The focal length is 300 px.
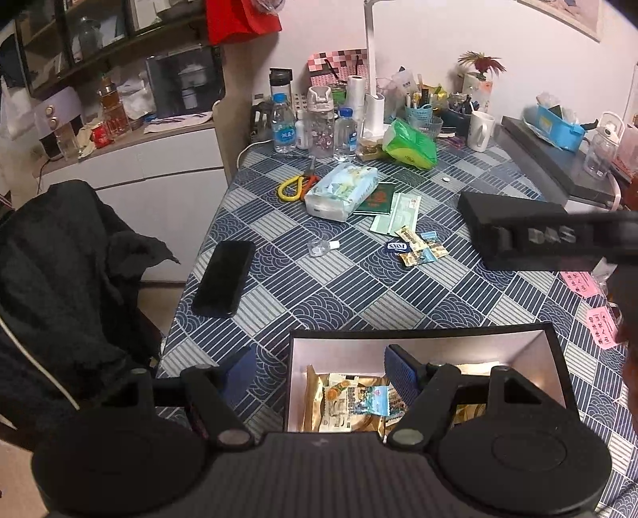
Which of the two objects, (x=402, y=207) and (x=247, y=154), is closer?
(x=402, y=207)

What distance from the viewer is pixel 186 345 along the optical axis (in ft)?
1.35

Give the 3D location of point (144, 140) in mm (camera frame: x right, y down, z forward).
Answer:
(-562, -446, 755)

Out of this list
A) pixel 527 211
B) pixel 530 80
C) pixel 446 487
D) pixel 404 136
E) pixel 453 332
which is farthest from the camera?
pixel 530 80

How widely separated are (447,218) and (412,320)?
277 mm

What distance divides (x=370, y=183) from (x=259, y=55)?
0.78m

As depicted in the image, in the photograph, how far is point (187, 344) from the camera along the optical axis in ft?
1.35

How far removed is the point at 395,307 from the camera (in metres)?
0.45

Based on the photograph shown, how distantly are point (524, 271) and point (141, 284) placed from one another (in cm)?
159.9

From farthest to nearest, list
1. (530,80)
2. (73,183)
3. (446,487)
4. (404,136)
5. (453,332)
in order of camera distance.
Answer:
(530,80) → (404,136) → (73,183) → (453,332) → (446,487)

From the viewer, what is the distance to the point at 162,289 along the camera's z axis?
1.38 m

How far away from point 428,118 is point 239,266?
77.4 centimetres

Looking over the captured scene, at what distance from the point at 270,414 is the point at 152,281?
1.27 m

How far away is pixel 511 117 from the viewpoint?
95.1 centimetres

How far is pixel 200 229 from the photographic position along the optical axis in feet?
3.44

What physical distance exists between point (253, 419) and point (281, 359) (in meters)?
0.09

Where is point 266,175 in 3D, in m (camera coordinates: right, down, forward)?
(-0.133, -0.260, 0.705)

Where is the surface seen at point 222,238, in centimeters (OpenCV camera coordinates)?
(-19.3, -8.2, 56.2)

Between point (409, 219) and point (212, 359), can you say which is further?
point (409, 219)

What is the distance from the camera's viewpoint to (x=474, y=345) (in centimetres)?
31.1

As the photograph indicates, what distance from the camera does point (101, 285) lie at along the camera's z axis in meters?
0.41

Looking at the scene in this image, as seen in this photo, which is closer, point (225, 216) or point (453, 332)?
point (453, 332)

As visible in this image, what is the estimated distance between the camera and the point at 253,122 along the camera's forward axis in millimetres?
835
